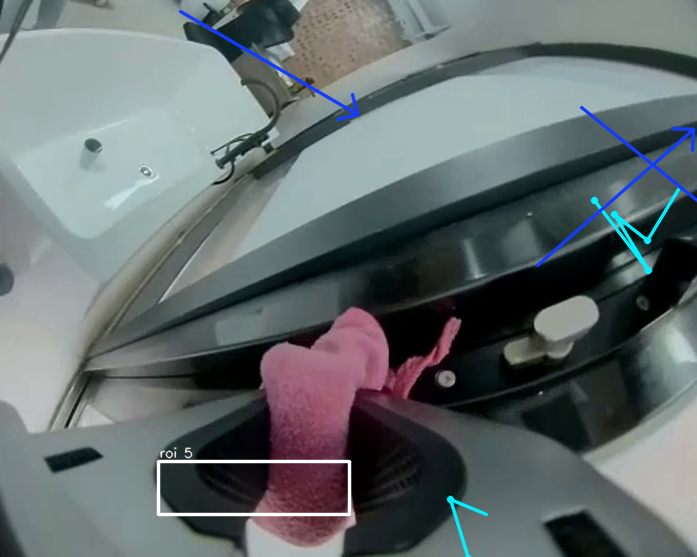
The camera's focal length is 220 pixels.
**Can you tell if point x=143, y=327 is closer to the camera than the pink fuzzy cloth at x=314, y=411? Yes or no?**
No

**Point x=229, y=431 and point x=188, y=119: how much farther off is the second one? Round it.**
33 in behind.

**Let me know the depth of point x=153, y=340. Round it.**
Around 7 in.

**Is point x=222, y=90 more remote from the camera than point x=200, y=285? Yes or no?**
Yes

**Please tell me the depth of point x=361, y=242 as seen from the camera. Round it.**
Its depth is about 5 in.

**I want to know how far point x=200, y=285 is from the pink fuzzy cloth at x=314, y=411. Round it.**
About 8 in.

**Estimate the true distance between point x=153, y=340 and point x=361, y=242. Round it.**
About 10 in apart.

